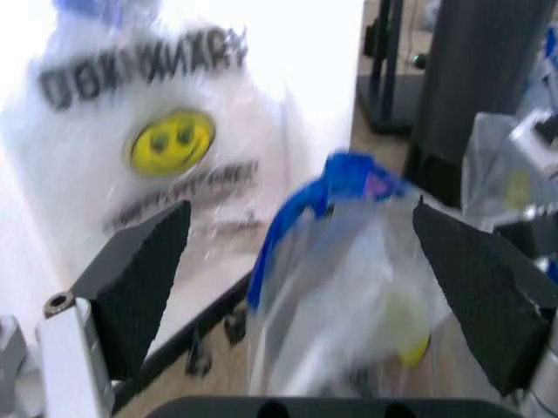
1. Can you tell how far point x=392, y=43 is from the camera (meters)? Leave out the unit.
1.126
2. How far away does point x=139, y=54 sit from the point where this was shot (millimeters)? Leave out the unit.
338
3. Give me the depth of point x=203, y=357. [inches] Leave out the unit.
23.4
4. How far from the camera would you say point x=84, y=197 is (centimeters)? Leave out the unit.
33.8
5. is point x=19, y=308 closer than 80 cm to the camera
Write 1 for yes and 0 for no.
1
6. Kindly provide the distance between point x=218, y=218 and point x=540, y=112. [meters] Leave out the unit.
0.710
